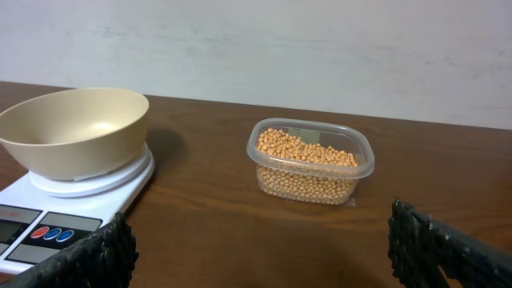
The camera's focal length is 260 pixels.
Q: Relative to my gripper, is the bowl @ column 74, row 131 on the left or the right?
A: Left
Q: Gripper needs to go left or right to reach the small white digital scale @ column 54, row 210?
A: Left
Q: Ignoring left-right and up-down, how far ahead of the fingers along the tool axis is the bowl @ column 74, row 131? Write numbers in words.
A: Twenty-eight centimetres
